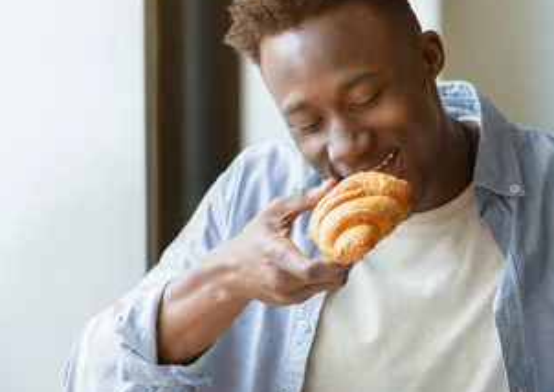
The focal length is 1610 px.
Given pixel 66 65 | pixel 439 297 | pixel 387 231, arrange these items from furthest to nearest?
pixel 66 65 → pixel 439 297 → pixel 387 231

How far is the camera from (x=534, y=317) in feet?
6.06

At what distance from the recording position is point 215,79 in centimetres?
272

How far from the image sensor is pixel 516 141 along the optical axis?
6.42 feet

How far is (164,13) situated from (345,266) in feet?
3.35

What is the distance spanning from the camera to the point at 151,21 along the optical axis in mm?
2338

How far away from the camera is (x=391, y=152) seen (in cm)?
168

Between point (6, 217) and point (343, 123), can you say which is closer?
point (343, 123)

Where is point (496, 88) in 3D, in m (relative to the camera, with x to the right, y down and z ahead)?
(0.90, -0.44, 6.61)

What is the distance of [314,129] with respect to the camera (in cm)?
169

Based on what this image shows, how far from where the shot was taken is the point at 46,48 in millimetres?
2309

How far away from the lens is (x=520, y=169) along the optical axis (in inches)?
75.7

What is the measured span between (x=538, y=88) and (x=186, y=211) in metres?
4.20

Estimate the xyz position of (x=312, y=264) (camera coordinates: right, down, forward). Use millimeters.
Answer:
(34, 66, 1541)

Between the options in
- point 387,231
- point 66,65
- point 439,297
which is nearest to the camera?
point 387,231

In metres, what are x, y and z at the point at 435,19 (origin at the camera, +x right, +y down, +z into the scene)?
(0.52, -0.58, 5.23)

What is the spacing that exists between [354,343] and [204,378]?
19 centimetres

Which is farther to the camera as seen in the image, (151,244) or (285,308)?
(151,244)

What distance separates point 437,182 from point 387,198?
13.8 inches

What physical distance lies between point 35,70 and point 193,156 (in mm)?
403

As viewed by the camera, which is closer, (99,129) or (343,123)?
(343,123)

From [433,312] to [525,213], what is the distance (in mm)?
161

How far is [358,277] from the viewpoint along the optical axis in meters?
1.89
